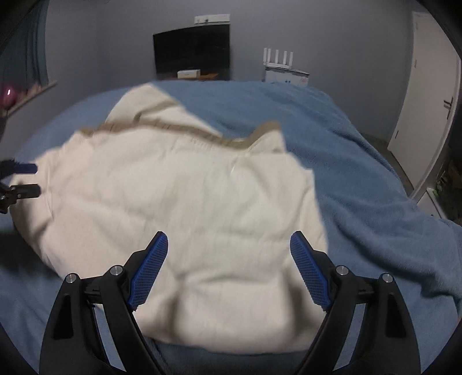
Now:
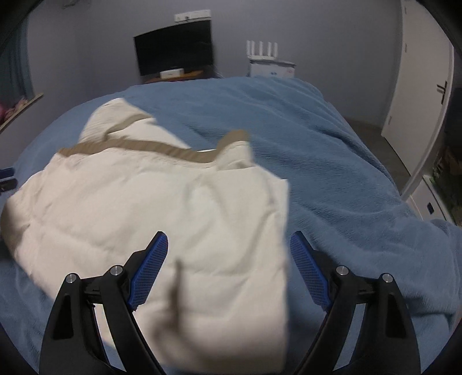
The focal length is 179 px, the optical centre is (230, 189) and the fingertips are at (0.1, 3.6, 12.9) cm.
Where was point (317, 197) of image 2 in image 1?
[337, 189]
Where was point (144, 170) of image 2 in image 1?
[179, 150]
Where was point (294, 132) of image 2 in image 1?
[313, 132]
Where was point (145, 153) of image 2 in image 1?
[180, 135]
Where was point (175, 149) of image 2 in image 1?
[209, 135]
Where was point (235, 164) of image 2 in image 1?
[270, 150]
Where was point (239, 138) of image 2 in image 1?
[273, 128]
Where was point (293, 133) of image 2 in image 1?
[313, 133]
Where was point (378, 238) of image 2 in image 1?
[391, 226]
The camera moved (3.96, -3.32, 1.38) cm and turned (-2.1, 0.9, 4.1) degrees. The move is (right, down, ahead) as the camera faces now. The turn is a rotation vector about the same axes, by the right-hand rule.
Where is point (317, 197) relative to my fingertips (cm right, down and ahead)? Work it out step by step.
Match in image 1: (337, 189)
Lens distortion: too large to triangulate
Depth by eye ≈ 23.0 cm
Right of the camera ≈ 12.2 cm
Down from the camera ≈ 1.1 cm
From the fingertips = (right, down, depth) − fingertips = (12.2, 1.1, 23.0) − (0.1, 3.6, 12.9) = (12.1, -2.5, 10.1) cm
Between the fingers? no
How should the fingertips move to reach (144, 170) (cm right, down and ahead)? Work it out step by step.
Match in image 1: (179, 150)
Lens distortion: too large to triangulate
Depth by eye ≈ 23.1 cm
Right of the camera ≈ -12.1 cm
Down from the camera ≈ -2.6 cm
From the fingertips = (right, down, depth) − fingertips = (-12.1, -2.6, 23.1) − (0.1, 3.6, 12.9) = (-12.2, -6.2, 10.2) cm
Between the fingers? no
